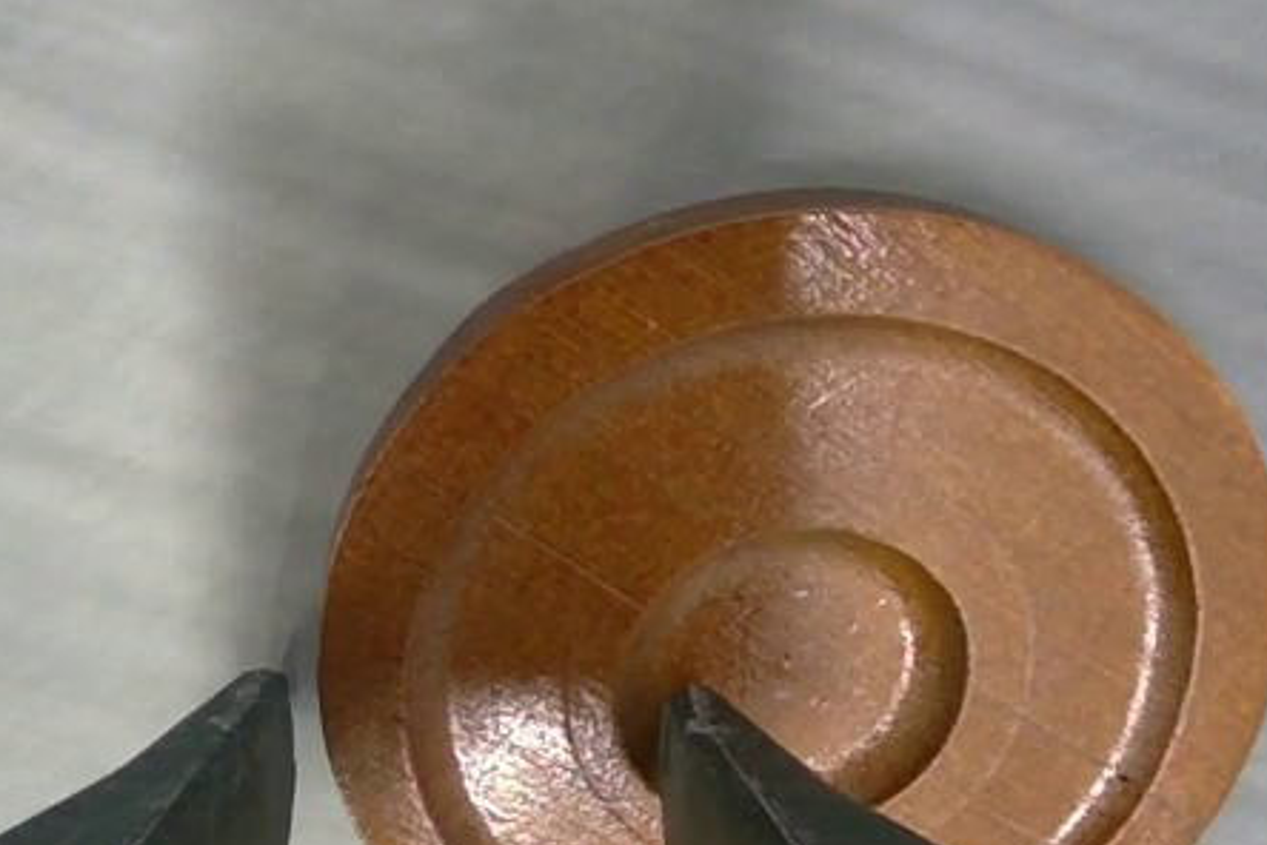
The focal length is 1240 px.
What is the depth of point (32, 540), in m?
0.143
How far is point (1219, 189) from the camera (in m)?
0.126
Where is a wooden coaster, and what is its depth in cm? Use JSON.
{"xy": [817, 458], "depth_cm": 13.2}
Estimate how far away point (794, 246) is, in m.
0.122
